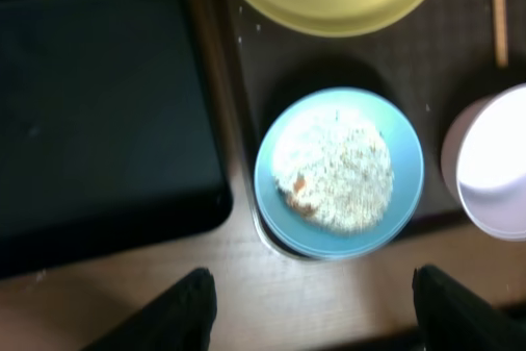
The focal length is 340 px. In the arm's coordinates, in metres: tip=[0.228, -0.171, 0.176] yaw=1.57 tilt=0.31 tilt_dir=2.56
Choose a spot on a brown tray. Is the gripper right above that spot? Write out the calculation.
Brown tray: pixel (420, 60)
Spot straight below the gripper: (272, 165)
Gap right in the image ≈ 0.120 m
Gap up in the image ≈ 0.081 m
Image right, in the arm's axes = (cos(yaw), sin(yaw)) = (cos(1.57), sin(1.57)) = (0.001, 1.000)
Image up, in the arm's axes = (-sin(yaw), cos(yaw)) = (-1.000, 0.001)
Move = gap right * image right + gap up * image up = 0.120 * (0.001, 1.000) + 0.081 * (-1.000, 0.001) = (-0.081, 0.120) m
New position = tip + move = (0.228, -0.171) + (-0.081, 0.120) = (0.147, -0.051) m
Length of the move = sqrt((-0.081)^2 + 0.120^2) = 0.145 m
Lined up (within 0.02 m)? 0.145 >= 0.02, so no
